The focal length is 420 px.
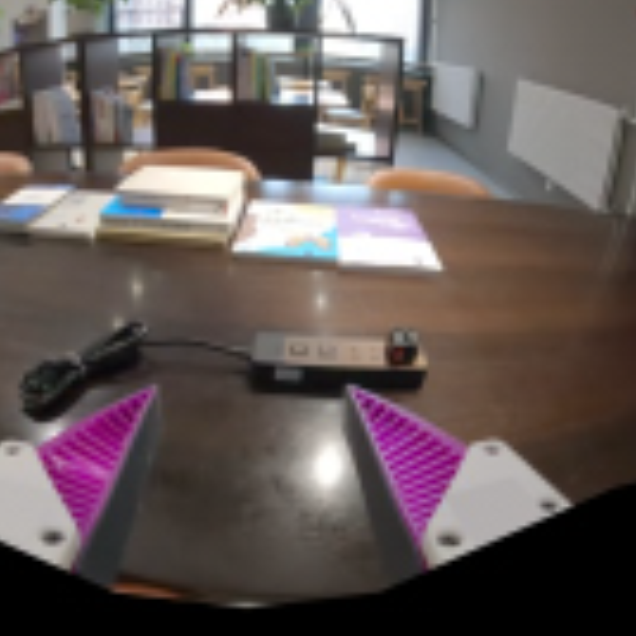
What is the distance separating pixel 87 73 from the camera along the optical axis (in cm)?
154.4

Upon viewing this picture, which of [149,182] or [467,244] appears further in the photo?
[467,244]

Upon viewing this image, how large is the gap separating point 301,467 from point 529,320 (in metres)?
0.463

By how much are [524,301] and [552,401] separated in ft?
0.814

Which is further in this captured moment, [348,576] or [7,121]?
[7,121]

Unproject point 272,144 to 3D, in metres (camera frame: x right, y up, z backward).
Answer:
(-0.192, 0.781, -1.763)

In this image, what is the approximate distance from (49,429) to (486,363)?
55.6cm

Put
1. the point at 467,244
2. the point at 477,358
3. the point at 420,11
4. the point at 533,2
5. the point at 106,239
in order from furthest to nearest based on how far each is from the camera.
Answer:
the point at 420,11 > the point at 533,2 > the point at 467,244 > the point at 106,239 > the point at 477,358

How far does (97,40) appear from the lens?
4.932ft

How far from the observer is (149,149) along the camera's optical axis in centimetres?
182.4

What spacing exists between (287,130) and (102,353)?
5.077 ft

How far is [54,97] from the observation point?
1.646m

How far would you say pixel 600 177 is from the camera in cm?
224.6

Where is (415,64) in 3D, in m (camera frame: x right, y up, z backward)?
(1.632, 3.689, -5.315)

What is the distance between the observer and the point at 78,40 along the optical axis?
4.641 ft

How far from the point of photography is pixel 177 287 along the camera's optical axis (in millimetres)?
630

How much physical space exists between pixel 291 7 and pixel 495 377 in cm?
181.3

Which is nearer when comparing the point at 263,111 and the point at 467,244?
the point at 467,244

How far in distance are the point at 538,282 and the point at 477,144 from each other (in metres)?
4.258

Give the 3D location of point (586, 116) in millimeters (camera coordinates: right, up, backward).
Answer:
(2030, 1268, -2253)

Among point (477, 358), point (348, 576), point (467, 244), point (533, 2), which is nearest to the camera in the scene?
point (348, 576)

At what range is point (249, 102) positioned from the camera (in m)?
1.642

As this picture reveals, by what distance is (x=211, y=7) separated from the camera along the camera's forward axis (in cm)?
478.5
